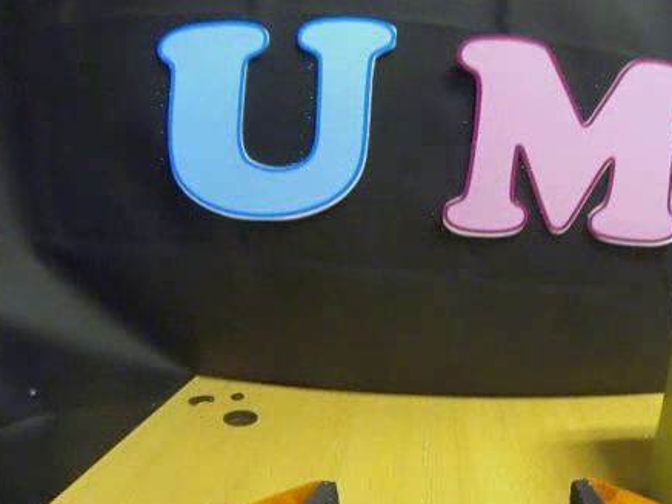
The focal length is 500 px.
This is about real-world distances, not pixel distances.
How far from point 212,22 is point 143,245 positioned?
38.9cm

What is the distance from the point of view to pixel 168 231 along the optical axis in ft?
2.38

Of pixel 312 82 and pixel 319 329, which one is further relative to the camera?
pixel 319 329

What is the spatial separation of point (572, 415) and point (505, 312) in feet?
0.73

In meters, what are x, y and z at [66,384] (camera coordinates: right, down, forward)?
(-0.483, 0.248, 0.740)

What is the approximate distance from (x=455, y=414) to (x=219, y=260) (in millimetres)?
444

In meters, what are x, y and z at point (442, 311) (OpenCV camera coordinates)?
(0.151, 0.097, 0.691)

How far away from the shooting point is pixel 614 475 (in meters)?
0.47

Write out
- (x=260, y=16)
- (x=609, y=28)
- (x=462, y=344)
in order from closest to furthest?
(x=609, y=28)
(x=260, y=16)
(x=462, y=344)

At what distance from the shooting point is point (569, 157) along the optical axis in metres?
0.59

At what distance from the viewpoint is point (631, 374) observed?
66.1 centimetres

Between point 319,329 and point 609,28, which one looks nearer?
point 609,28

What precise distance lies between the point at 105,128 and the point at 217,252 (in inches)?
11.46

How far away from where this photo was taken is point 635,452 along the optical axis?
1.691 ft

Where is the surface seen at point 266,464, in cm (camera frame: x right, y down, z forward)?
(-10.1, 30.3, 57.3)

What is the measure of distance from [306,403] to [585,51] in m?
0.73

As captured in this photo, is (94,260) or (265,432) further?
(94,260)

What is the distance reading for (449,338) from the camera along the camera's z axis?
2.303 ft

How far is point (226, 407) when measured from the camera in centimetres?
74.4

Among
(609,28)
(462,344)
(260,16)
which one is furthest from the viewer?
(462,344)

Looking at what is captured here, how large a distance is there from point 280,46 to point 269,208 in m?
0.26

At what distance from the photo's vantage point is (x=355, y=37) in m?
0.61

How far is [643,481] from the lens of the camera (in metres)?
0.44
